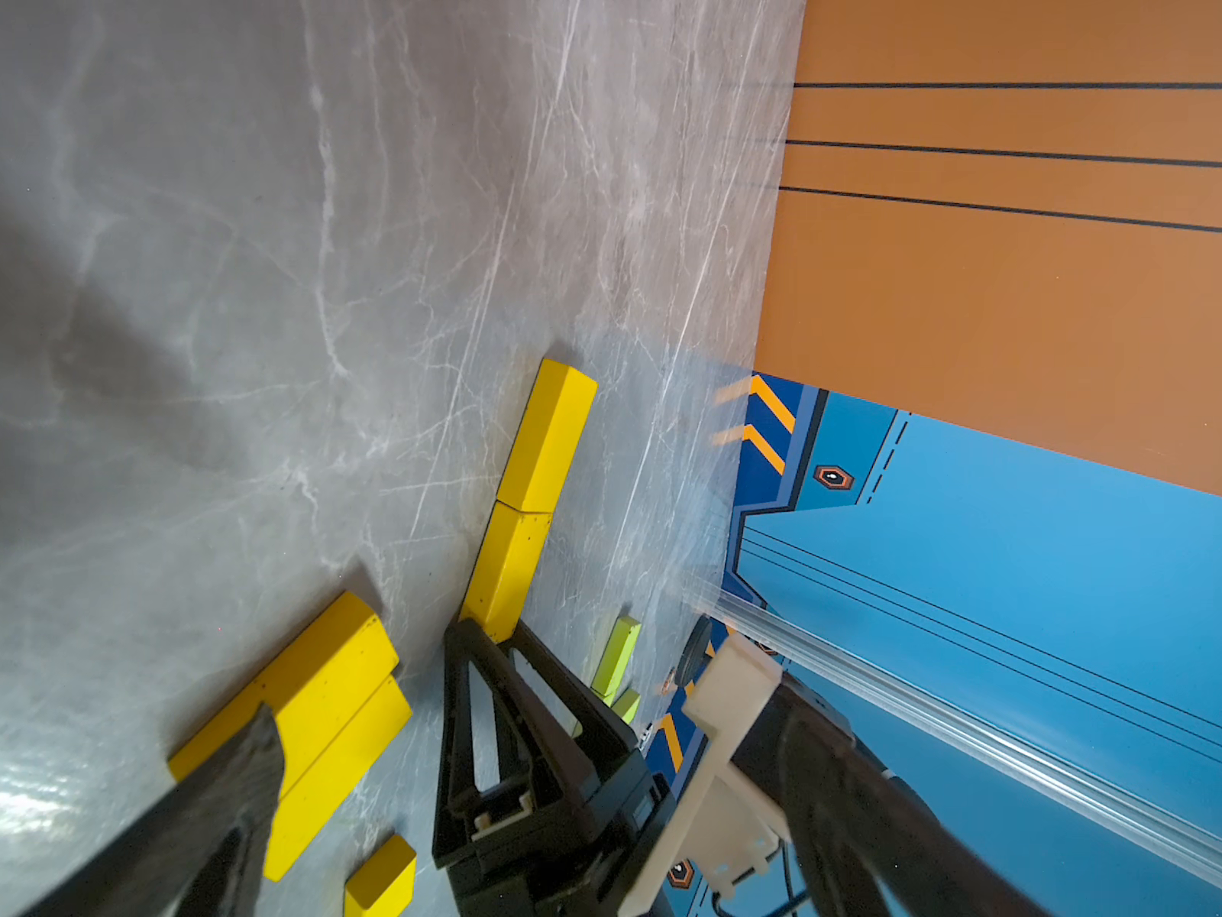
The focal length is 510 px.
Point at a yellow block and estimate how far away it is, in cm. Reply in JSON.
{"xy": [560, 403], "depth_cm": 21.3}
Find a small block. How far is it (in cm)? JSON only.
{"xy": [382, 886], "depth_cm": 22.2}
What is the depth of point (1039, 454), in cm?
47.5
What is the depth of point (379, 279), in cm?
13.8
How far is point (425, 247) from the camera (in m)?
0.15
